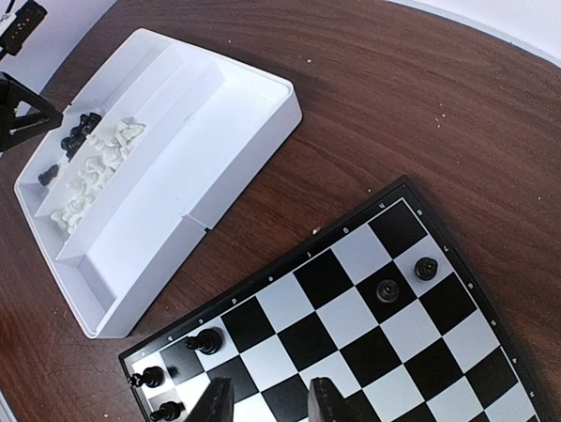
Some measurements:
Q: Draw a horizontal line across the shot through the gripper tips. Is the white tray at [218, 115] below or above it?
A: The white tray at [218, 115] appears above the gripper tips in the shot.
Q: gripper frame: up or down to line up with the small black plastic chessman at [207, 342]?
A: Move down.
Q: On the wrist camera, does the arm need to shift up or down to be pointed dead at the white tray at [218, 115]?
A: Up, toward the white tray.
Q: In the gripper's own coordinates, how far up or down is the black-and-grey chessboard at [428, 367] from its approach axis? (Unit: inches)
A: You'd move 2.8 inches down.
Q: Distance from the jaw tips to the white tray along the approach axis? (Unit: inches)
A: Estimated 10.1 inches.
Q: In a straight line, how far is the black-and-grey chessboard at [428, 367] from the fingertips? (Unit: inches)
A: About 5.5 inches.
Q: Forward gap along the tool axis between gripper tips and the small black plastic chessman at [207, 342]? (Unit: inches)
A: 4.0 inches forward.
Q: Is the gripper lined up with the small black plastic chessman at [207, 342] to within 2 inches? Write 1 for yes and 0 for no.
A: 0
